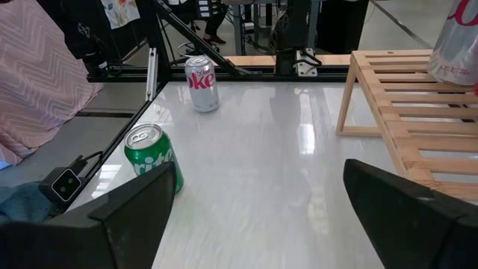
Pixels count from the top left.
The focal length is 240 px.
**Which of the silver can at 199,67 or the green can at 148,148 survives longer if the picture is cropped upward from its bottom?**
The silver can

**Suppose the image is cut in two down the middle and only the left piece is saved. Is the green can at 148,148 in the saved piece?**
Yes

